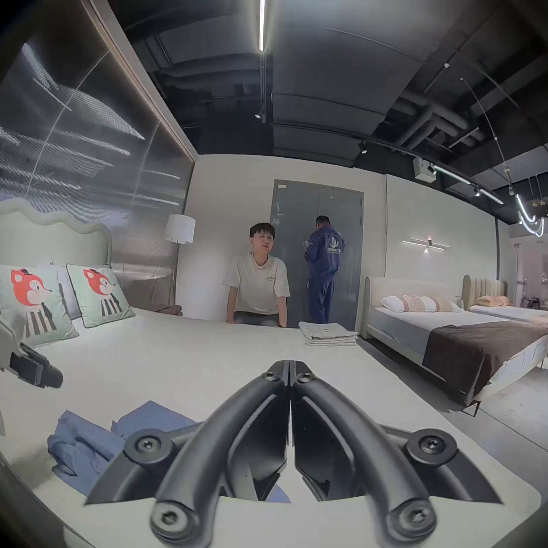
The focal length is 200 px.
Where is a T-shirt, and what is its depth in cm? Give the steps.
Pixel: (260, 284)
Opposite edges: (224, 279), (288, 286)
Apparent span = sqrt((288 - 224)**2 + (286 - 279)**2) = 64 px
Actual span ~ 48.9 cm
Distance = focal length * actual span / apparent span = 200 * 48.9 / 64 = 152.8 cm
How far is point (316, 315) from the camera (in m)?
2.397
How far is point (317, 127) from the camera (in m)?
2.111
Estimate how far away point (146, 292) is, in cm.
196.9
